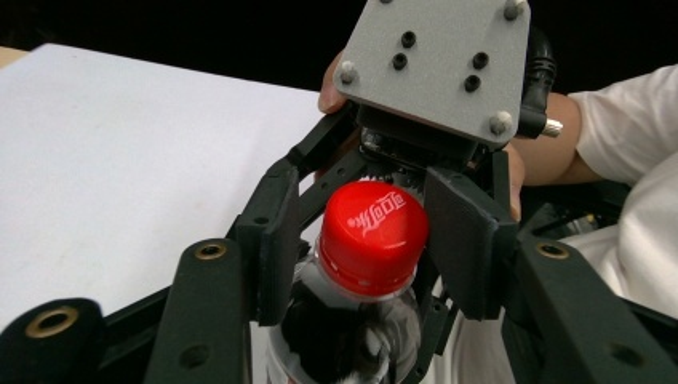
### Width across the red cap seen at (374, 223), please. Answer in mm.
30 millimetres

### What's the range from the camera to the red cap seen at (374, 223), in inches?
4.0 inches

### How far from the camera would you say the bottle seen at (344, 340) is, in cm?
11.3 centimetres

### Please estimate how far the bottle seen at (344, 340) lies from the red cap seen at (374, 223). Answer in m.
0.042 metres

